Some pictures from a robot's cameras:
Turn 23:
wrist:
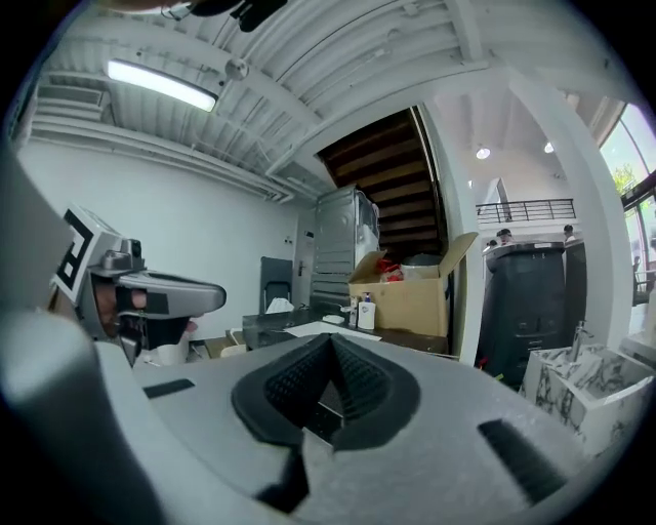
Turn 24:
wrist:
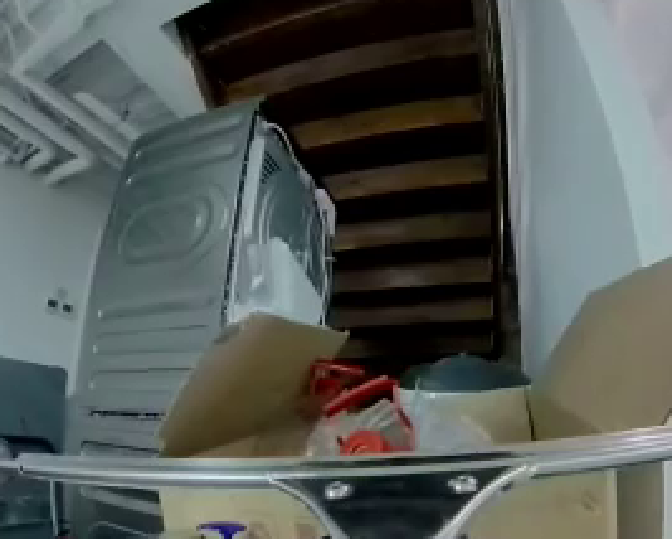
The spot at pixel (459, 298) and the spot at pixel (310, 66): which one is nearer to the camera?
The spot at pixel (310, 66) is closer.

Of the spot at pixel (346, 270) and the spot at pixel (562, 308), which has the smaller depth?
The nearer one is the spot at pixel (562, 308).

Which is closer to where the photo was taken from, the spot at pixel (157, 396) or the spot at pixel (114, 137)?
Going with the spot at pixel (157, 396).

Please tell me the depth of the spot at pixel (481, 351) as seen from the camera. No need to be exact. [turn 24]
Roughly 218 centimeters.

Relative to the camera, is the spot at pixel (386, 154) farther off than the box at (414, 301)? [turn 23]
yes

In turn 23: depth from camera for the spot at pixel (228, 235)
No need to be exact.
It's roughly 215 centimeters from the lens.

